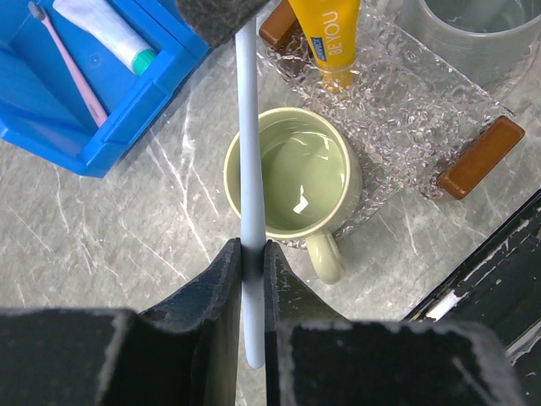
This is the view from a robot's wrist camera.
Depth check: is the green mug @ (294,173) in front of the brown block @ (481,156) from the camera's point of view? no
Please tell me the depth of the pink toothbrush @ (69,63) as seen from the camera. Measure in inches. 15.7 in
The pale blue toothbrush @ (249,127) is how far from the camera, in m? 0.127 m
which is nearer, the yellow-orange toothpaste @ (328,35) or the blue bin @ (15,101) the yellow-orange toothpaste
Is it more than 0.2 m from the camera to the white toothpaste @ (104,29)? yes
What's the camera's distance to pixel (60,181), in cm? 40.9 cm
